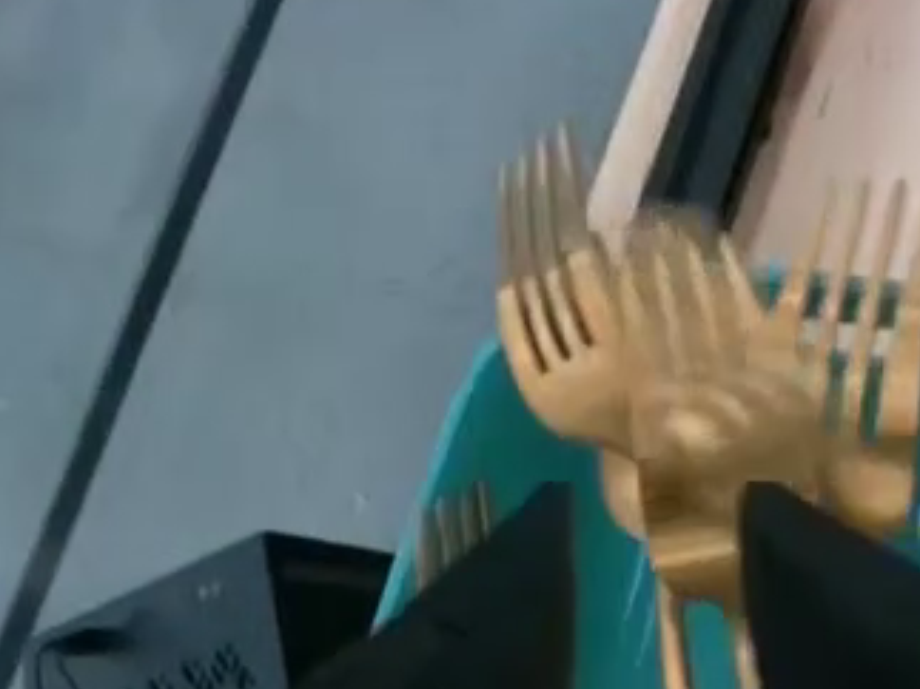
Operator: Rotate the picture 90 degrees anticlockwise: which edge, bottom or top, is the slim gold handle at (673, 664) now closer to?
Robot: top
Operator: In an unaltered print of this photo, which half, left or right, should you tell a friend to check for the slim gold handle?
Robot: right
